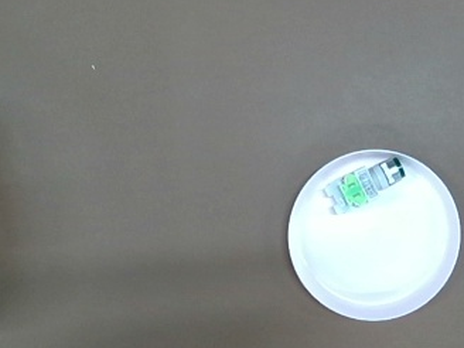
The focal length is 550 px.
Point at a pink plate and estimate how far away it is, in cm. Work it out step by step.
Pixel: (377, 248)
Endpoints: (287, 235), (460, 235)
Apparent size = 460 - 287 = 173 px
Real size ≈ 18.5 cm
Depth = focal length × real size / apparent size = 550 × 18.5 / 173 = 58.8 cm
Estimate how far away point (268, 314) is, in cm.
60.9
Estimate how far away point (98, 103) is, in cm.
59.1
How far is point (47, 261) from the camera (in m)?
0.60
